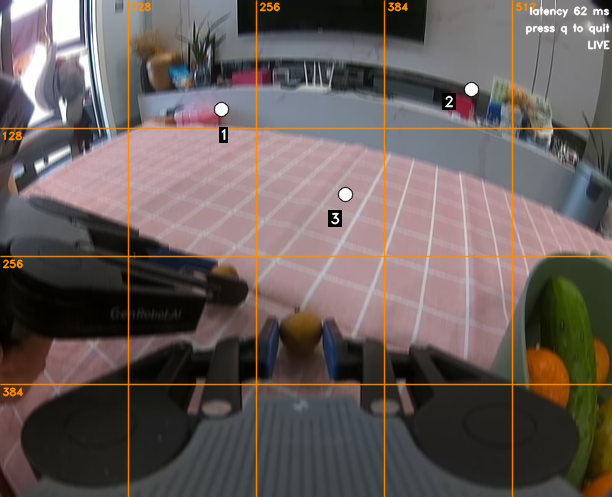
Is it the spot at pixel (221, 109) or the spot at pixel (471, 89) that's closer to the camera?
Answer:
The closer one is the spot at pixel (471, 89).
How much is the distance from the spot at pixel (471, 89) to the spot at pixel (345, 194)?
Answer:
Approximately 161 centimeters.
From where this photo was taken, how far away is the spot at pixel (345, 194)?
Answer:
About 32 centimeters.
